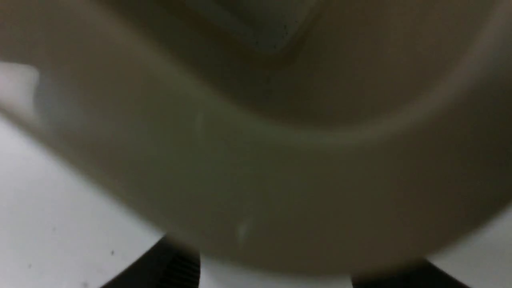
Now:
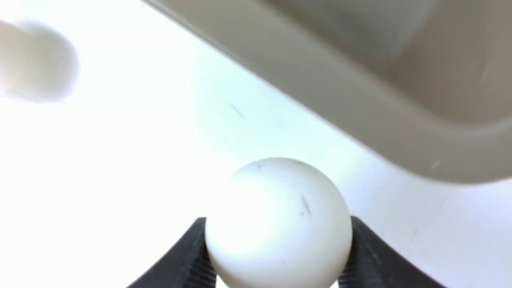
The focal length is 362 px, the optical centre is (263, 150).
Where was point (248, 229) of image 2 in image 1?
out of view
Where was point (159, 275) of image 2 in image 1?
on the gripper
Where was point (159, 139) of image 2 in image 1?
out of view
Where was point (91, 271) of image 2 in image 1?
out of view
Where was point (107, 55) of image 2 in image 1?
out of view
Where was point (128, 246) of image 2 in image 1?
out of view
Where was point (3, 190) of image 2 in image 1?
out of view
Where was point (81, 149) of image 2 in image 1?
out of view
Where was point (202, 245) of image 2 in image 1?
on the gripper
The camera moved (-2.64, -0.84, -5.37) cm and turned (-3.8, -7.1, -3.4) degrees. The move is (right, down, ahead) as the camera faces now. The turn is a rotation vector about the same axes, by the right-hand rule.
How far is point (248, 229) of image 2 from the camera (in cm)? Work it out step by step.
Same point in image 1: out of view, so can't triangulate
Depth: about 8.8 cm
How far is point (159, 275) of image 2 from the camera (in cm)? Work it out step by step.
Same point in image 1: it moves with the camera, so can't triangulate
Depth: about 8.1 cm
